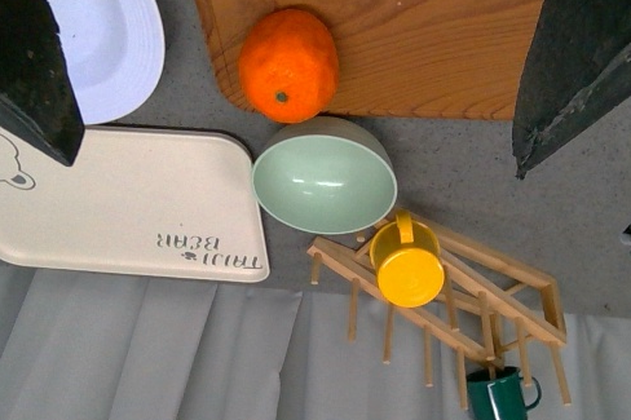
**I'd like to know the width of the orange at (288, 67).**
~73 millimeters.

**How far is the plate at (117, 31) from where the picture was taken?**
~398 millimeters.

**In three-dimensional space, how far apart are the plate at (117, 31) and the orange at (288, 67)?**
~154 millimeters.

